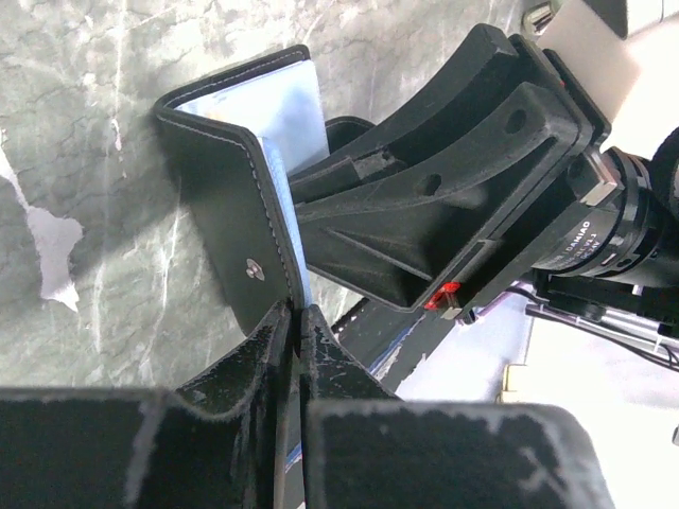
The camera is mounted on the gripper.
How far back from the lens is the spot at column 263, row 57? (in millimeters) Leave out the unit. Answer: 199
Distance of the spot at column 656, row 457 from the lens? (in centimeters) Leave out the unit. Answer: 96.9
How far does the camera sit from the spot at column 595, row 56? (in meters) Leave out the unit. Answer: 0.153
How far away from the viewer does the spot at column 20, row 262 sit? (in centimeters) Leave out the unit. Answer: 14.0
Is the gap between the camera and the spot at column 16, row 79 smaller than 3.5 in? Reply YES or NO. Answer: NO
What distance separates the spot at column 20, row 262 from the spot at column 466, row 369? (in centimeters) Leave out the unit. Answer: 53.4
